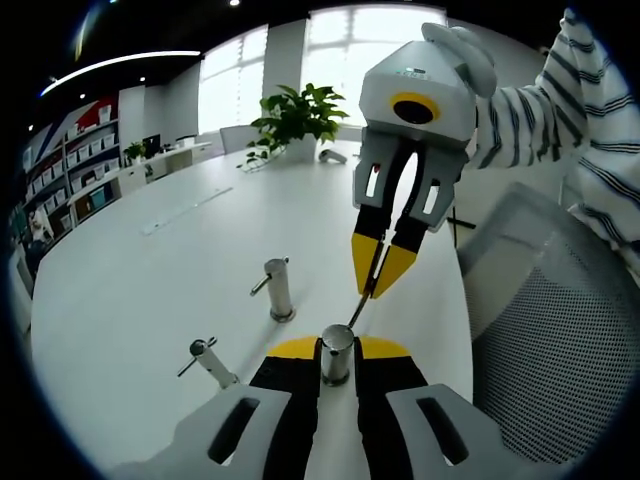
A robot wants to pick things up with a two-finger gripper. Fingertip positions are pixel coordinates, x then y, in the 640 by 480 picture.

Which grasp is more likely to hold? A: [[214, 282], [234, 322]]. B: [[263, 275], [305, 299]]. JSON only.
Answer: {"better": "B", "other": "misses"}

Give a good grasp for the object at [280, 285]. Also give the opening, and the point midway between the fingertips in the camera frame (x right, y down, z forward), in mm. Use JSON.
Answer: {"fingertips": [[245, 297], [310, 285]], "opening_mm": 62, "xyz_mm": [-52, 43, 187]}

